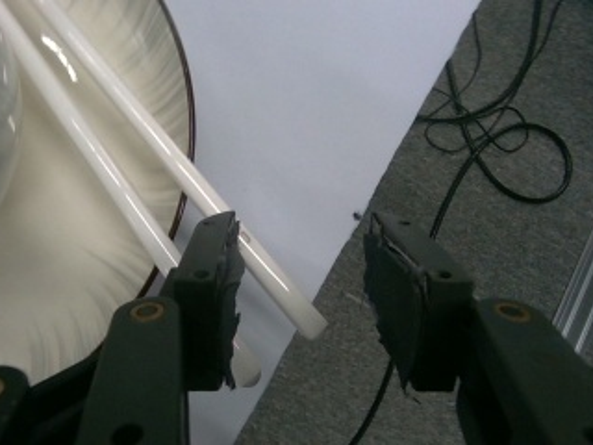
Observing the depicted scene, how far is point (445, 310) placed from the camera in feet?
0.24

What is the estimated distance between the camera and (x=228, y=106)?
6.18 inches

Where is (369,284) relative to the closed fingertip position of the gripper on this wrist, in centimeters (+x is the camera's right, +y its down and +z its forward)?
(1.7, 0.9, -1.2)

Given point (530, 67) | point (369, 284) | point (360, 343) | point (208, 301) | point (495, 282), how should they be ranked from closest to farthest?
point (208, 301) < point (369, 284) < point (360, 343) < point (495, 282) < point (530, 67)

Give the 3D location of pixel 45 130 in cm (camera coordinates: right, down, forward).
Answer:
(-8.8, -3.2, 13.5)

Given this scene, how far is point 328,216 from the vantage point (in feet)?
0.53

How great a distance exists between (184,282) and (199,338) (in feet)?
0.04

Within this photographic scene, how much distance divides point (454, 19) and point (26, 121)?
7.04 inches

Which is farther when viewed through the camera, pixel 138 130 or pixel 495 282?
pixel 495 282

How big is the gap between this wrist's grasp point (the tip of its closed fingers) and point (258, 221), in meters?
0.05

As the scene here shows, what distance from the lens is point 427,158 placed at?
0.90 m

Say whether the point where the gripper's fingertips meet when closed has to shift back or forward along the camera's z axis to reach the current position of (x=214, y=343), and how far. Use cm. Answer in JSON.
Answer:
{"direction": "back", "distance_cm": 3.7}

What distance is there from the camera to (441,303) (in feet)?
0.24

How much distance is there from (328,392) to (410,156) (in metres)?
0.52

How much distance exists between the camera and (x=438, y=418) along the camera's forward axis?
2.798ft

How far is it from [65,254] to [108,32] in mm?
78

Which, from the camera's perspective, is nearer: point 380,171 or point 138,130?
point 138,130

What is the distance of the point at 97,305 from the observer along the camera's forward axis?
0.12m

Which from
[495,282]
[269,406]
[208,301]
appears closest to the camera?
[208,301]

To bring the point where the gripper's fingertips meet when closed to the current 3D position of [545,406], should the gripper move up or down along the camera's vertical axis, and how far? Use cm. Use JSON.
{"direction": "down", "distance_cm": 1.7}

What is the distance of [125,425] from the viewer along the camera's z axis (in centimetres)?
4.8

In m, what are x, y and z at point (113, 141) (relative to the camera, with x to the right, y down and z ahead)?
(-0.064, -0.028, 0.137)

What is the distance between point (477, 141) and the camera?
93.1 centimetres

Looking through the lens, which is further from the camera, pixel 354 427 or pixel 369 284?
pixel 354 427

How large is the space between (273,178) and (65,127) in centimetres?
7.5

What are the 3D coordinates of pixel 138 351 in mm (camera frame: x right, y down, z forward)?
(-24, 20, 59)

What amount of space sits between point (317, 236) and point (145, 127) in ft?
0.24
